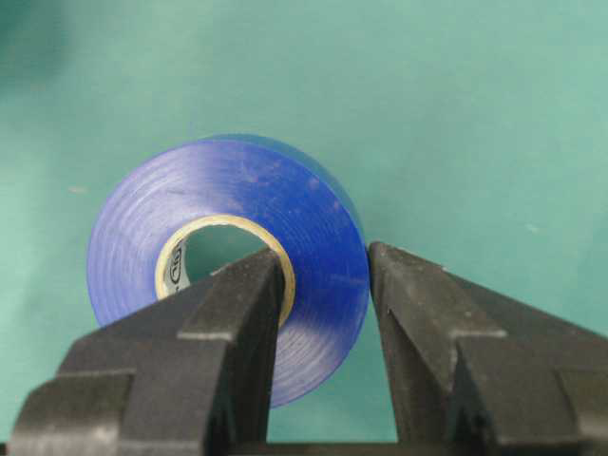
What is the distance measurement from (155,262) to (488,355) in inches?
3.70

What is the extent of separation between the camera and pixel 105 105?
206 mm

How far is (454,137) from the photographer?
0.23 m

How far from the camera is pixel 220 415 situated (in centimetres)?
8.5

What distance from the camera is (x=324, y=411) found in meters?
0.21

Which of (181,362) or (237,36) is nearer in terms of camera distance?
(181,362)

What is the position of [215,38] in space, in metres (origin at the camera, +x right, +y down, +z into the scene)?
(-0.030, -0.069, 0.215)

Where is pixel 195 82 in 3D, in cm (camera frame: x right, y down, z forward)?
(-3.6, -5.3, 21.2)

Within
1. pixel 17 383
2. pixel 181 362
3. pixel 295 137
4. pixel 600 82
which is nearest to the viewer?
pixel 181 362

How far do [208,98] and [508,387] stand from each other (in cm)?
16.1

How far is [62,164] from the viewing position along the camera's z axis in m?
0.20

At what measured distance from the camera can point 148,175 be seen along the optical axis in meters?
0.15

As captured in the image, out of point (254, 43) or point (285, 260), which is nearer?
point (285, 260)

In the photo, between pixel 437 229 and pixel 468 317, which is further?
pixel 437 229

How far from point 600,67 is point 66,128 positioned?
7.93 inches

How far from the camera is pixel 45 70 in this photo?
204mm

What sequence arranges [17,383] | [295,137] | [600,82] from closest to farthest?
[17,383] → [295,137] → [600,82]

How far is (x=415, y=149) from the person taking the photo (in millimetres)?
224

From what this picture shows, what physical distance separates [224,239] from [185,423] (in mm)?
132

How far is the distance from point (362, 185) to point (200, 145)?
0.08 meters

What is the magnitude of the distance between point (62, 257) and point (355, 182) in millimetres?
101

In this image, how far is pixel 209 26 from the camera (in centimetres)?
21.5

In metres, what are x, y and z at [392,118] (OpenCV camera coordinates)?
(0.034, -0.043, 0.224)
